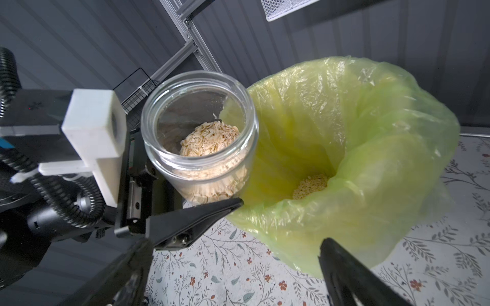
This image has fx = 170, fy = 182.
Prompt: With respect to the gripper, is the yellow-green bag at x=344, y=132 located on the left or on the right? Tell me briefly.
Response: Right, that's it.

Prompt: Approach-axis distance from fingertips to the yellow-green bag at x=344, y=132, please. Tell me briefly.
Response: Around 218 millimetres to go.

